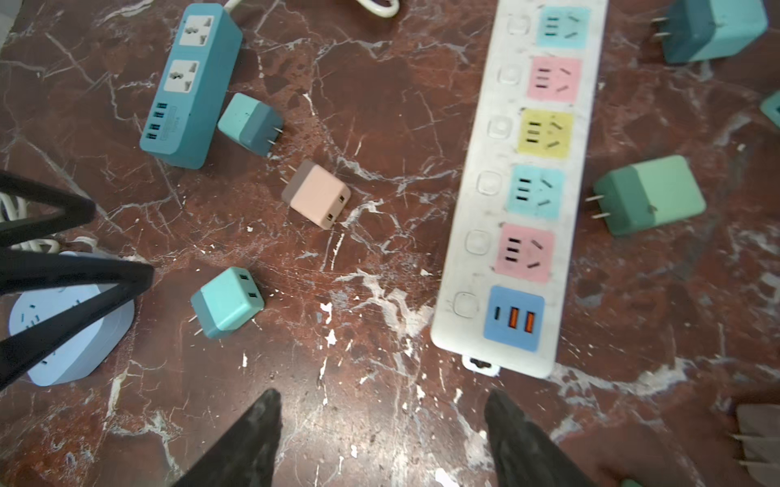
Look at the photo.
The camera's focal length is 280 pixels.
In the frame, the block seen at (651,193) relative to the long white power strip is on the right.
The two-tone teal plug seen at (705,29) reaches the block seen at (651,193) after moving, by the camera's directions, 2.0 inches left, 4.4 inches down and 0.5 inches back.
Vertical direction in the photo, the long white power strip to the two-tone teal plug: up.
